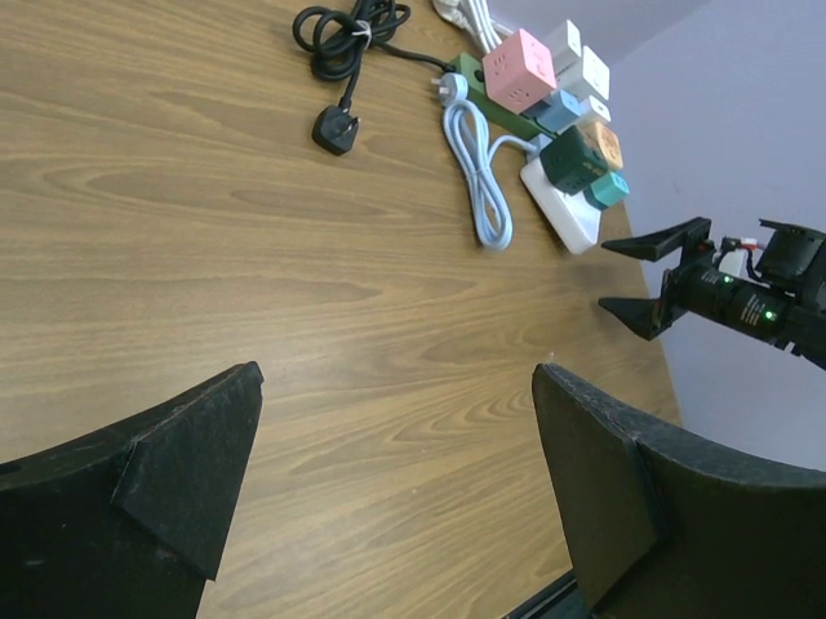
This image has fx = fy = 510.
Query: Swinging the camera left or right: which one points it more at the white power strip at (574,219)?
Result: right
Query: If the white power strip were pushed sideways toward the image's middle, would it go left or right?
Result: left
